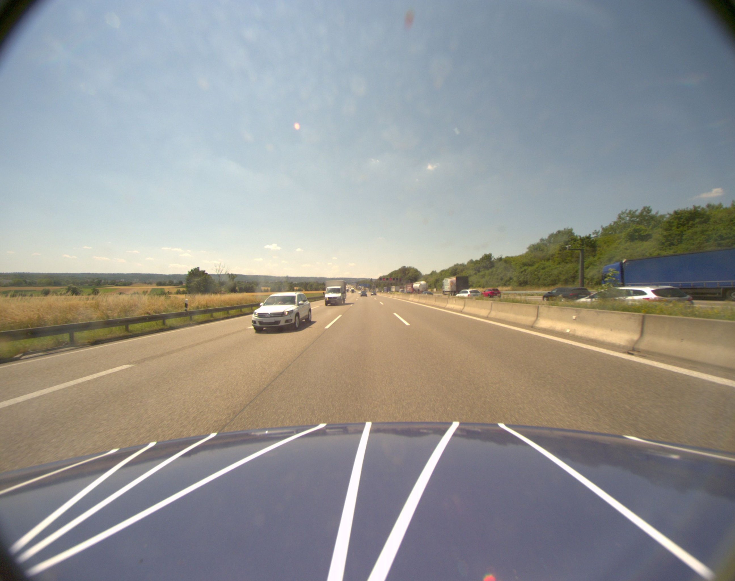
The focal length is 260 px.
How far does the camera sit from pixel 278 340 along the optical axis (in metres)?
9.38

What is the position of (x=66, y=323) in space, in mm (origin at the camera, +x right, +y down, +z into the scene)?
(-13258, 1322, 11316)

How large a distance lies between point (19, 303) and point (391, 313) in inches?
705

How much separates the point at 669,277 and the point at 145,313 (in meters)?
40.3

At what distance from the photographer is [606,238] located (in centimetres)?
5225

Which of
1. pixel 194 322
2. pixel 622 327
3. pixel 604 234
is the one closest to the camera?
pixel 622 327

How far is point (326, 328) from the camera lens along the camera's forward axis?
11911mm

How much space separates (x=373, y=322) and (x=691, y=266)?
27.4 meters

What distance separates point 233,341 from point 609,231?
73.7 meters

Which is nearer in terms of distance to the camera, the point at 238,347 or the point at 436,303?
the point at 238,347

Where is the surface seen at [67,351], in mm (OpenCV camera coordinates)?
(-10133, 1946, 8687)

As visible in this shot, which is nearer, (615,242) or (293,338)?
(293,338)

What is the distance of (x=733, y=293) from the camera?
61.2 feet

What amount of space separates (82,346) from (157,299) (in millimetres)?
11258

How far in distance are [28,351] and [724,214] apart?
215 feet

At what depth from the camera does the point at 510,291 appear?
47.4m

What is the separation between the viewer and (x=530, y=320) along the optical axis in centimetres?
951

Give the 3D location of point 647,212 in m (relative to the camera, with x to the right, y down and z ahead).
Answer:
(56.10, -16.14, 51.94)

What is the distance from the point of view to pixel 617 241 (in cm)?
4500

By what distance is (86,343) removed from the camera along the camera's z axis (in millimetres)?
9284

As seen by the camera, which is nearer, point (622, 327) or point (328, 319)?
point (622, 327)

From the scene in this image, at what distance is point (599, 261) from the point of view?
1659 inches

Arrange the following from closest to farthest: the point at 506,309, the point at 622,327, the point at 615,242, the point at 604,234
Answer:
the point at 622,327 < the point at 506,309 < the point at 615,242 < the point at 604,234
